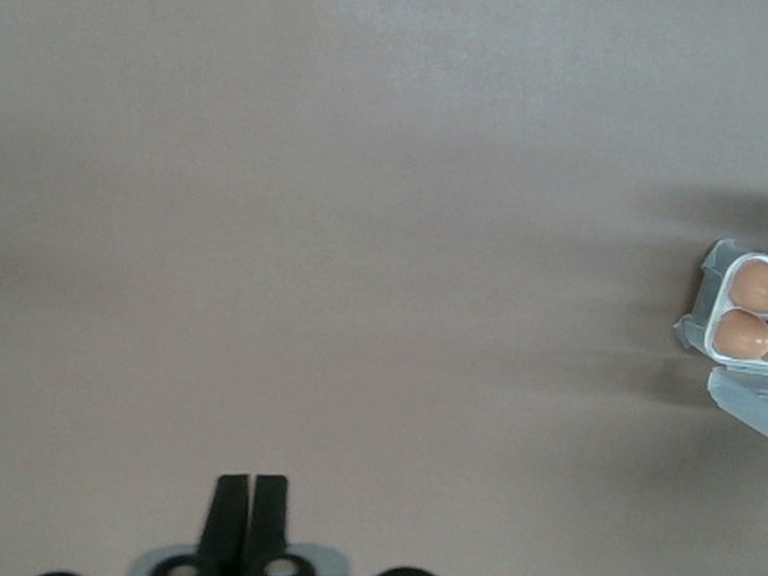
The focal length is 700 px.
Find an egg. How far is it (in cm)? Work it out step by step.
Position in the image: (745, 338)
Edges: (737, 357), (751, 315)
Span in the image = √((751 − 737)² + (357 − 315)²) = 44 px
Physical span ≈ 3.8 cm
Depth = focal length × physical span ÷ span in the image = 700 × 3.8 ÷ 44 = 60.5 cm
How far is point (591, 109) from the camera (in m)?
0.563
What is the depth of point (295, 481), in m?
0.616
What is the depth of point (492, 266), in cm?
58.7
